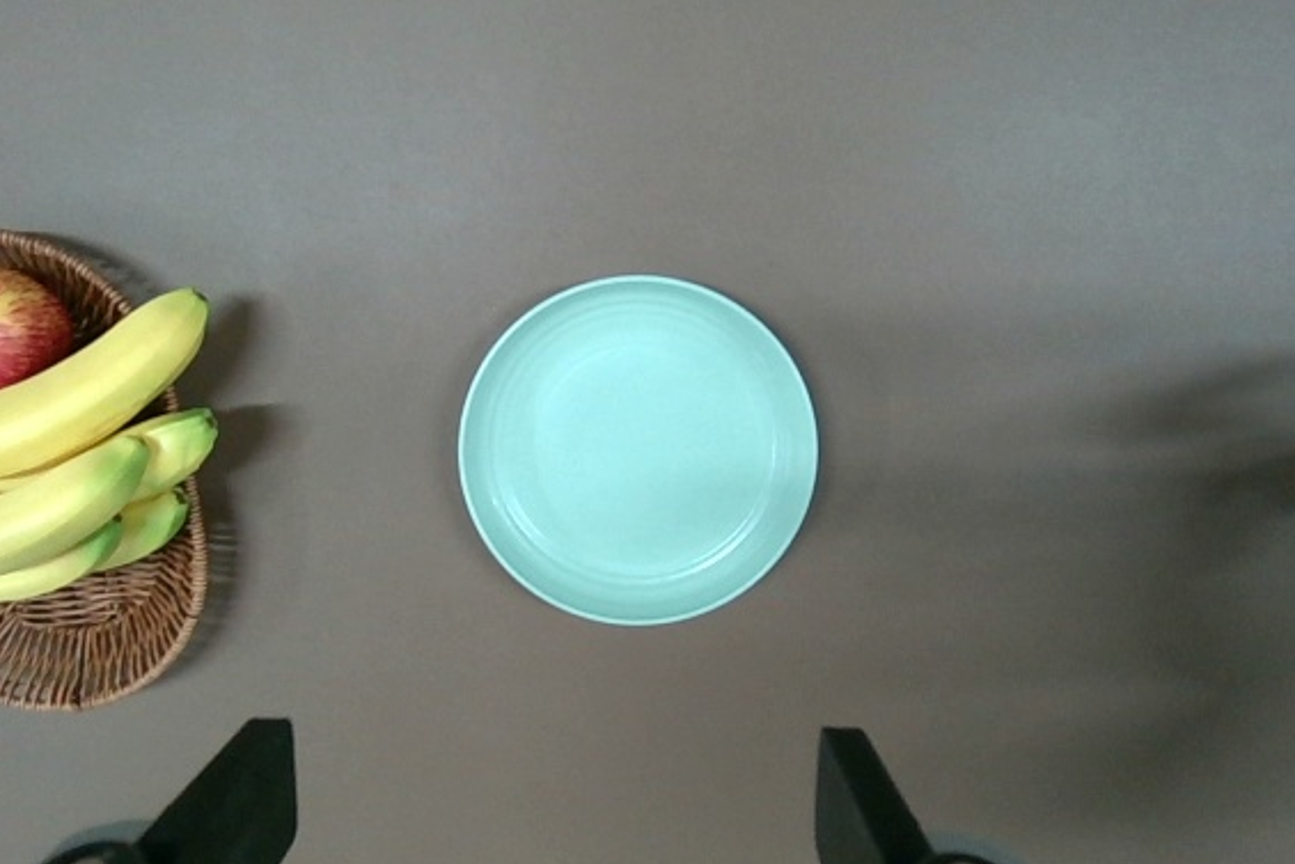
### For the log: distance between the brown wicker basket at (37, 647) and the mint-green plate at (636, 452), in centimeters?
38.3 centimeters

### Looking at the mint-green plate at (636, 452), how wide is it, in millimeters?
201 millimeters

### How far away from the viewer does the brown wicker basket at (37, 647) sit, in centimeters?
53.6 centimeters

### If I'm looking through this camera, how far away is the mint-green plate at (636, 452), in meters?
0.515 meters

